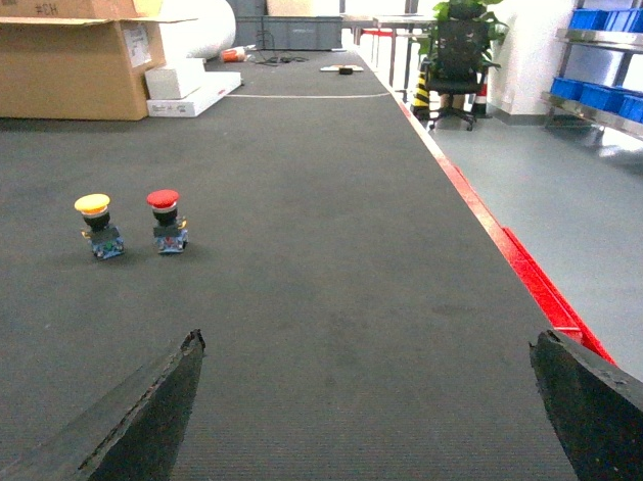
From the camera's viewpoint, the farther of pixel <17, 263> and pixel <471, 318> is pixel <17, 263>.
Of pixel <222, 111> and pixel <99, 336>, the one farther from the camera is pixel <222, 111>.
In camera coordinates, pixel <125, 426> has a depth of 6.8 cm.
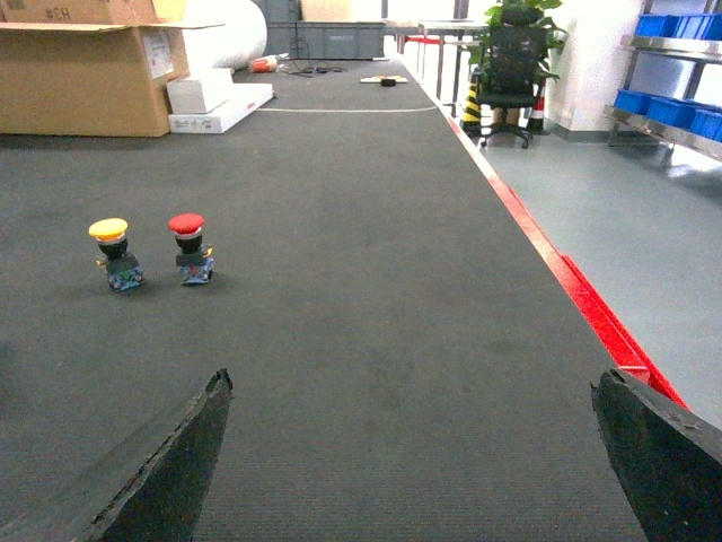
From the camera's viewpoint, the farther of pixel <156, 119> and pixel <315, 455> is pixel <156, 119>.
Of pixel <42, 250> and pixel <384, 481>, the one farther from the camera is pixel <42, 250>.
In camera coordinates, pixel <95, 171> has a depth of 91.8 cm.
